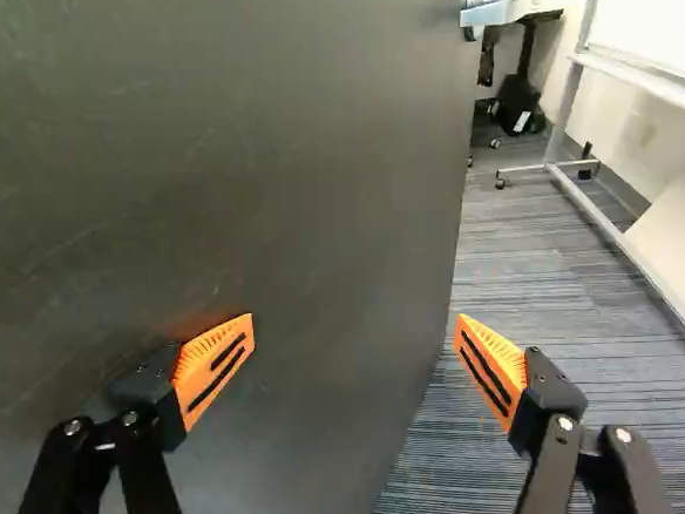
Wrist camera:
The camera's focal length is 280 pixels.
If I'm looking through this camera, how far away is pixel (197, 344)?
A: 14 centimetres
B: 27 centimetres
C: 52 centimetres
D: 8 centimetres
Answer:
A
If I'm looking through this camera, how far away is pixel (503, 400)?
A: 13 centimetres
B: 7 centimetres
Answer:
A
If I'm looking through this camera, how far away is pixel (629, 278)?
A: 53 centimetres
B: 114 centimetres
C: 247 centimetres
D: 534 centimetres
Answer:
B
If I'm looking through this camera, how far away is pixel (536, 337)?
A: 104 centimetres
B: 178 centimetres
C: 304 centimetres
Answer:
A
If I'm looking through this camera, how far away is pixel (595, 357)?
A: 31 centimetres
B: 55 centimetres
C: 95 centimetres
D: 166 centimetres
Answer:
C
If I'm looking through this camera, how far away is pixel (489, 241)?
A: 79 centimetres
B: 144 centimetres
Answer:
B
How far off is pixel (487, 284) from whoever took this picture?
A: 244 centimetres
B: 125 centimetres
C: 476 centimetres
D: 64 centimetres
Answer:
B
